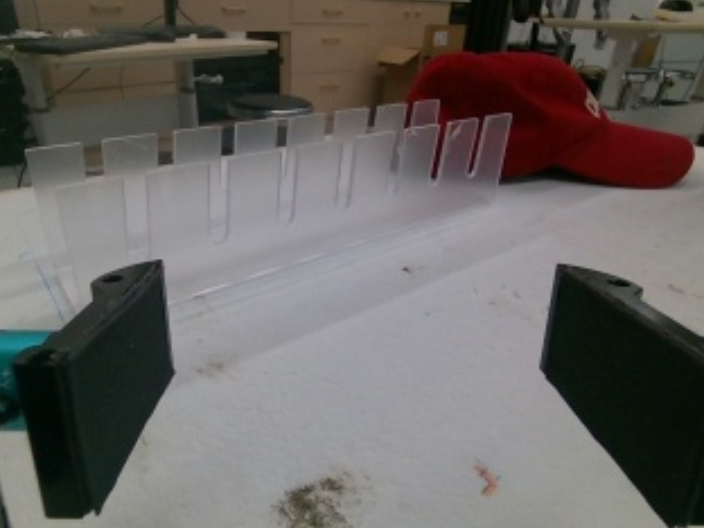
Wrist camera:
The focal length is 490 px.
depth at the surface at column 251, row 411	17.5 cm.
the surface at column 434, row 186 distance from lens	32.6 cm.
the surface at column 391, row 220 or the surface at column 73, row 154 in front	The surface at column 73, row 154.
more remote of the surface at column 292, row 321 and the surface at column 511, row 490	The surface at column 292, row 321.
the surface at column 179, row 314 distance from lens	22.9 cm.
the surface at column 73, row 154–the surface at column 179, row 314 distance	9.4 cm.
